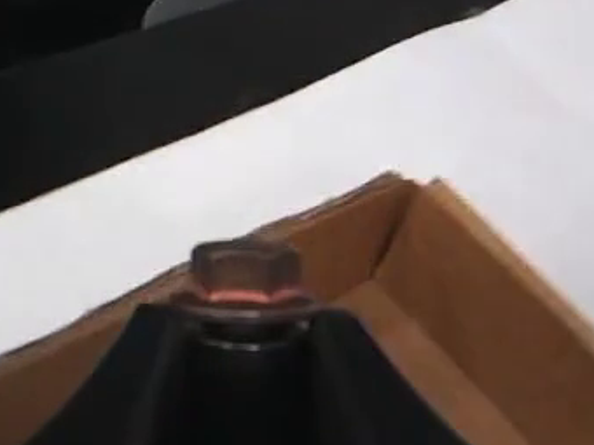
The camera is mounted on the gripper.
distance from camera to the cardboard box at [512, 318] (centimeters)? Just the number. 21.6
Distance of point [371, 7] from camera < 15 centimetres? (yes/no) No
how far away is the sleeved bolt at [245, 276] from point [23, 243]
(in centimeters) Just the number. 14.6
Can you estimate how far the cardboard box at [512, 318] is from point [371, 7] (centimeters)? Just the number. 16.3
Where along the depth axis is the sleeved bolt at [245, 276], counting from the camera (centimeters)? Just the number. 11.2
